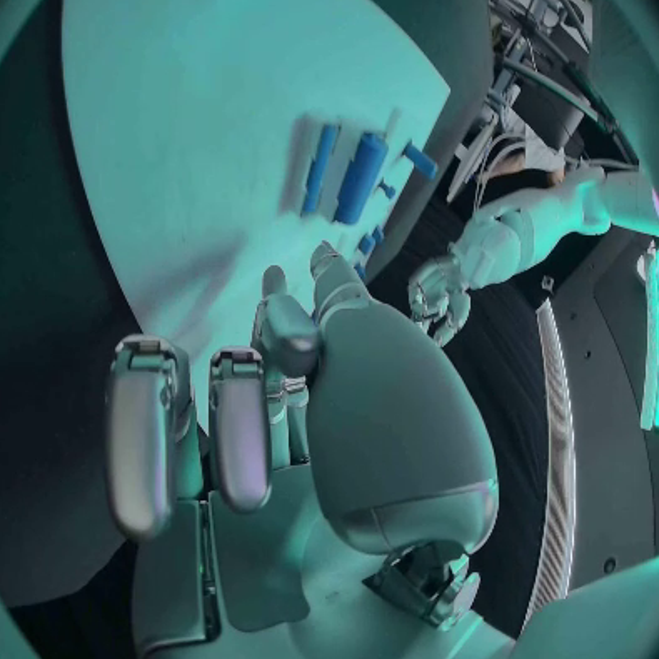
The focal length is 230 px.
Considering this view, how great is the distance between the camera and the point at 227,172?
9.2cm

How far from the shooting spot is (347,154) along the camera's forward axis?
0.443 feet

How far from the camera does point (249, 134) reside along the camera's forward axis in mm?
88

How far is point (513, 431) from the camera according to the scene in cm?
109.4

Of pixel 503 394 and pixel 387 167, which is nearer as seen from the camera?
pixel 387 167

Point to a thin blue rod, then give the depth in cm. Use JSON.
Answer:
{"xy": [321, 166], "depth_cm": 12.7}

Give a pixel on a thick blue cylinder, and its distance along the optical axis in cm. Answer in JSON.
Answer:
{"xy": [366, 177], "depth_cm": 14.8}

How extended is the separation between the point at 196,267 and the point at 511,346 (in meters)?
2.117

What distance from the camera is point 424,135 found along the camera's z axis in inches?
10.15

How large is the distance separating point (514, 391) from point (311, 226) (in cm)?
177.7

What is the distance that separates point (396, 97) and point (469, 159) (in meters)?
1.650

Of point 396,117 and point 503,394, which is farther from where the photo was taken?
point 503,394

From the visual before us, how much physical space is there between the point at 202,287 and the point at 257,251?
44mm

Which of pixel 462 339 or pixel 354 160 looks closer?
pixel 354 160

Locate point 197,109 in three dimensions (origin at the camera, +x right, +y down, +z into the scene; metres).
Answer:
(-0.050, -0.068, 0.062)

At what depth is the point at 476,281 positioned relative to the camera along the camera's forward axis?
329mm

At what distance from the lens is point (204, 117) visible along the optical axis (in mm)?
66

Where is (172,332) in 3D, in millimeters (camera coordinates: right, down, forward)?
(-99, 2, 122)

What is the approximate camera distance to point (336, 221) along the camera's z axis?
0.175 meters
